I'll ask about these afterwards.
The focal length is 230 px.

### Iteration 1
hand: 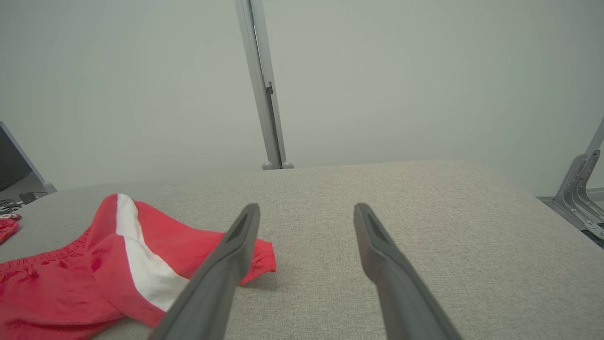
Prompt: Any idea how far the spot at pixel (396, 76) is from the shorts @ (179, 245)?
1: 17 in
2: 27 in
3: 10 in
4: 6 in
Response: 2


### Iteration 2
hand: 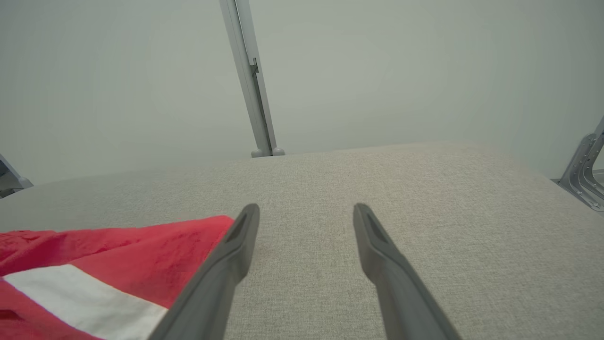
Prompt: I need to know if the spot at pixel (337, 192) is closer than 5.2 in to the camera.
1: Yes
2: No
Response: 2


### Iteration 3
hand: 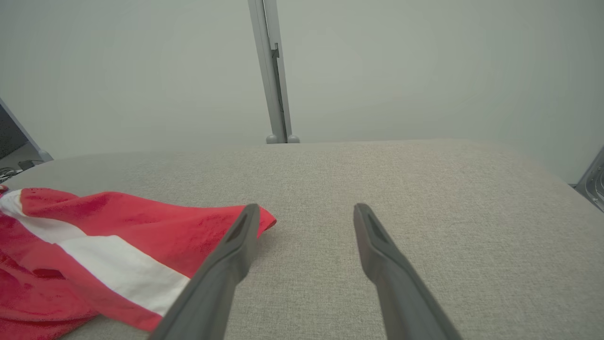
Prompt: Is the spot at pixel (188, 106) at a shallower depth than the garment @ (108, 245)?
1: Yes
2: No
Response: 2


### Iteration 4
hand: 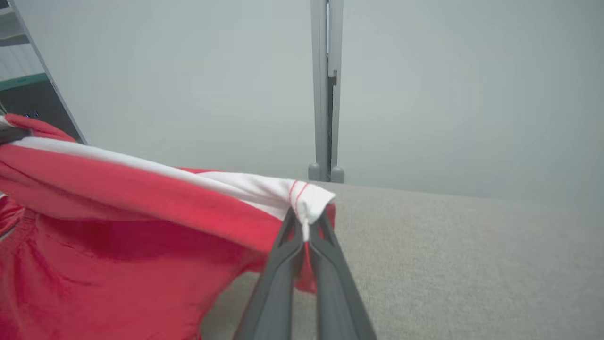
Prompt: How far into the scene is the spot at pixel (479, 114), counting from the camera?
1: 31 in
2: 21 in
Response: 2

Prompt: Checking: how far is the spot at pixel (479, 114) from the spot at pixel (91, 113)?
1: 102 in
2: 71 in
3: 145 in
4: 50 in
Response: 4

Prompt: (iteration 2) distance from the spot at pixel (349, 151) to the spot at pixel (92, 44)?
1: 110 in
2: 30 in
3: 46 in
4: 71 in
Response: 2


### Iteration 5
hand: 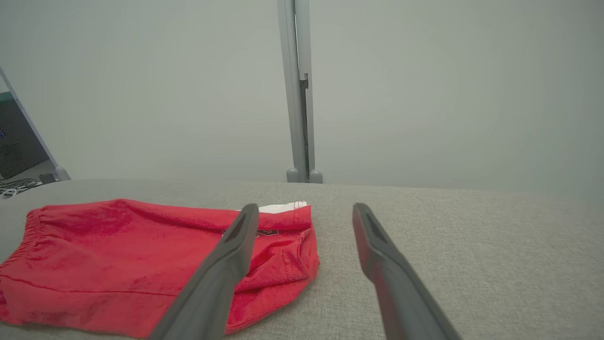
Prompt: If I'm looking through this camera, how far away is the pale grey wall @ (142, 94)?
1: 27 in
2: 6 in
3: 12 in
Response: 1

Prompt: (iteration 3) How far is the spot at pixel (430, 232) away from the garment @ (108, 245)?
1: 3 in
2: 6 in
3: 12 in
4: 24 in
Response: 3

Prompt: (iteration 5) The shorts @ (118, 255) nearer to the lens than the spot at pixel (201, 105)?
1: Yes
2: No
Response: 1

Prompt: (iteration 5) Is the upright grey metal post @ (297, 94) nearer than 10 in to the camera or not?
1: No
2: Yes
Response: 1

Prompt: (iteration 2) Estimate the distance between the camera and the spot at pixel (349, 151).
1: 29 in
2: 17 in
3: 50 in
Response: 2

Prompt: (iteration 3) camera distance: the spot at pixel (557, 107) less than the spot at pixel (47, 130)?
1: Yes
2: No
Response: 1

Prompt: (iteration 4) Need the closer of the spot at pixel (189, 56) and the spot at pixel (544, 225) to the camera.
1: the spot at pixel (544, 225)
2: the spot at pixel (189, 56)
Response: 1

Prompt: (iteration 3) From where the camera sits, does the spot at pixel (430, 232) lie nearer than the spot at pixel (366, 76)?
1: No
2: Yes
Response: 2

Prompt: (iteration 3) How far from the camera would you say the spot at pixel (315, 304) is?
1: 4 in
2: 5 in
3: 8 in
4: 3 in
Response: 3

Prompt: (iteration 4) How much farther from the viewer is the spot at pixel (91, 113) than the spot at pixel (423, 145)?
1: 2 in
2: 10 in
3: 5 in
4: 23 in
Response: 2

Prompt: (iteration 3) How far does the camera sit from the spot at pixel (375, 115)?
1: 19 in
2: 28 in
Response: 2

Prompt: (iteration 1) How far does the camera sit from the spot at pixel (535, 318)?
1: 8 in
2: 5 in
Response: 1

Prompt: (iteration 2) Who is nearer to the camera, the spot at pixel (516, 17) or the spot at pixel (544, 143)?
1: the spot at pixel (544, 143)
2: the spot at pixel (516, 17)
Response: 2

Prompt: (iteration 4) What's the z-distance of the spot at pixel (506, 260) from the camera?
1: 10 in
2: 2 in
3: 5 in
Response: 1

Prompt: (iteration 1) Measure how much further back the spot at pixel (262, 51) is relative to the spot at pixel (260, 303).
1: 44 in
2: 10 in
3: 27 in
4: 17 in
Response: 4

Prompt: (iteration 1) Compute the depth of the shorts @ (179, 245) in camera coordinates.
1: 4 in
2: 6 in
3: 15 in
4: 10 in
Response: 4

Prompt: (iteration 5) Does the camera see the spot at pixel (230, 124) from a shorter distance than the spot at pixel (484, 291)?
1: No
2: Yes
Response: 1

